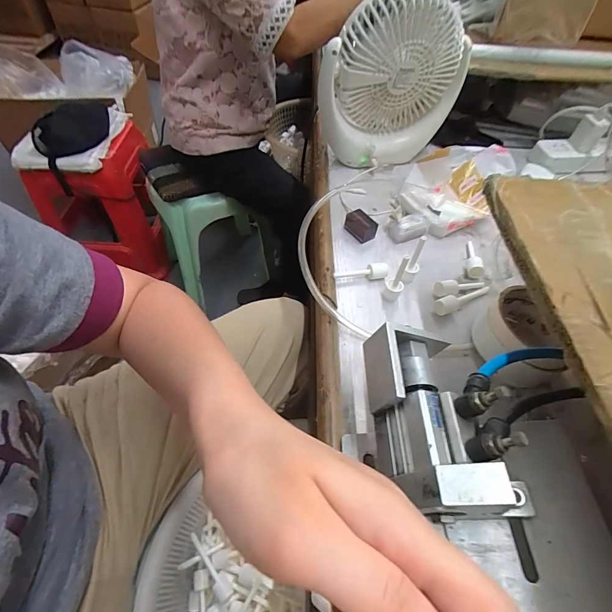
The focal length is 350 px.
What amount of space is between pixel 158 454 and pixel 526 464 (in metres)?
0.364

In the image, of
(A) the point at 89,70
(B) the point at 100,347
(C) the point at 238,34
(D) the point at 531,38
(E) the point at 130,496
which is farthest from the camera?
(A) the point at 89,70

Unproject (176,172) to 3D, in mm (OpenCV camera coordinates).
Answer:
(-353, -362, 941)

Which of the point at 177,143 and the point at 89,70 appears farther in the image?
the point at 89,70

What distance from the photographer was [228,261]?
1.536 metres

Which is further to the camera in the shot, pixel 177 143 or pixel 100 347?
pixel 177 143

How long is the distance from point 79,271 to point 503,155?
1.665 feet

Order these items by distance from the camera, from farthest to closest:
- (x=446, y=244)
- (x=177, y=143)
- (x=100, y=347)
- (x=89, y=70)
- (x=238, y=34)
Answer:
(x=89, y=70), (x=177, y=143), (x=238, y=34), (x=446, y=244), (x=100, y=347)

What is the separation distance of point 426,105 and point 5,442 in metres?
0.625

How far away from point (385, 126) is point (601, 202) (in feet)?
1.091

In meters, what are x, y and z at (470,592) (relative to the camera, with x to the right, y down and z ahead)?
(0.049, 0.086, 0.104)

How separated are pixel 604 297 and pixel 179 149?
92.4 centimetres

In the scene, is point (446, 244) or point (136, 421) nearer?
point (136, 421)

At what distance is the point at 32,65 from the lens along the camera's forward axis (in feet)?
4.128

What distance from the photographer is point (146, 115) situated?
4.786 ft

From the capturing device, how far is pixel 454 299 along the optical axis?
38.9 centimetres

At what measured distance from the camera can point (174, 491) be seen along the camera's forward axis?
15.72 inches

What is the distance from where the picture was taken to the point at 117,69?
1.223 metres

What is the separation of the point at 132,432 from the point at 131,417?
0.016 metres

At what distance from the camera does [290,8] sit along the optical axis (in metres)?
0.587

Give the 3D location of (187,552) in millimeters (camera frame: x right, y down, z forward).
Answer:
(-146, 305, 425)

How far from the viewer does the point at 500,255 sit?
1.454ft

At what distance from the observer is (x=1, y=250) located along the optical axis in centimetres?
19.3
